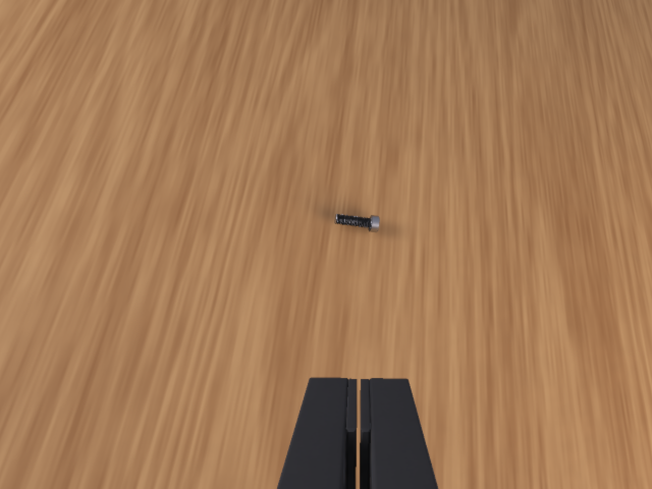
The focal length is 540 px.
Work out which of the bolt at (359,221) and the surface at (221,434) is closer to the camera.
Looks like the surface at (221,434).
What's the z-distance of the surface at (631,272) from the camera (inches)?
I'd estimate 16.5 in.
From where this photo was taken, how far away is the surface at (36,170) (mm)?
Close to 370 mm.
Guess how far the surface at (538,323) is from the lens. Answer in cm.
Close to 38.2 cm.
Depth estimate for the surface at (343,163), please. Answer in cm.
About 41.9 cm.
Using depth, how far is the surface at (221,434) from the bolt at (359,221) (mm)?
Around 167 mm, point to point.
